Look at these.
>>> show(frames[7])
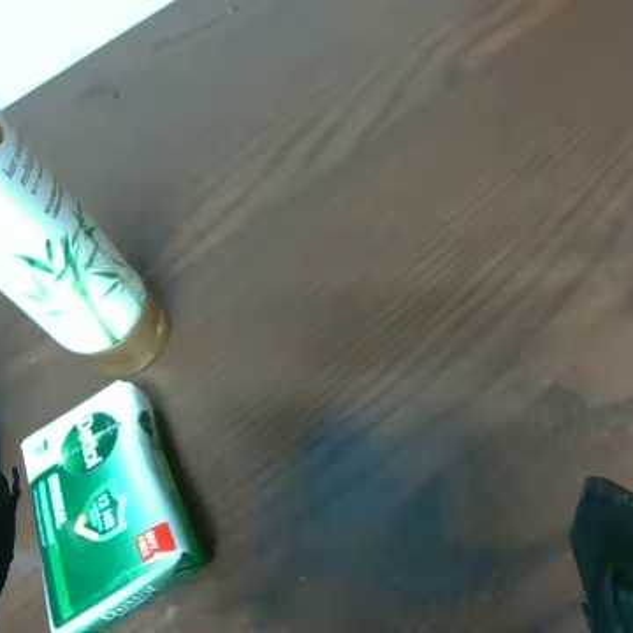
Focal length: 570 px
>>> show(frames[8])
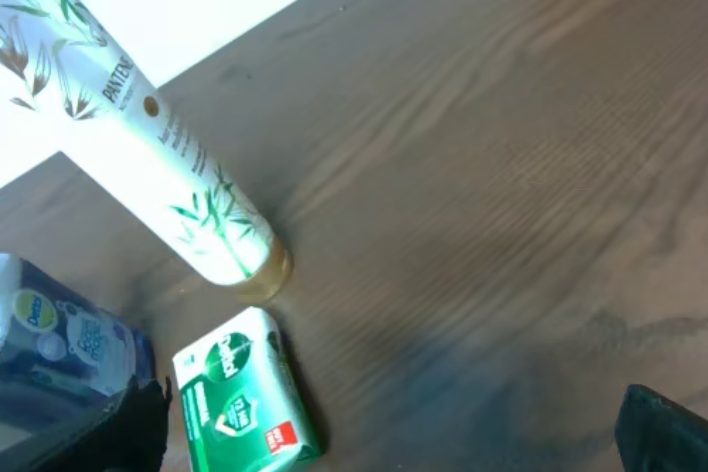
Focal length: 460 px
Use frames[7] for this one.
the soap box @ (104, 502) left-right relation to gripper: left
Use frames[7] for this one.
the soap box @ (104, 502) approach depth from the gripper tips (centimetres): 9.4
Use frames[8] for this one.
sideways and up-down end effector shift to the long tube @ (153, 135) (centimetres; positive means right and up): -10.7, 3.4
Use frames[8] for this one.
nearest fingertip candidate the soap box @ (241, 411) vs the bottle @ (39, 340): soap box
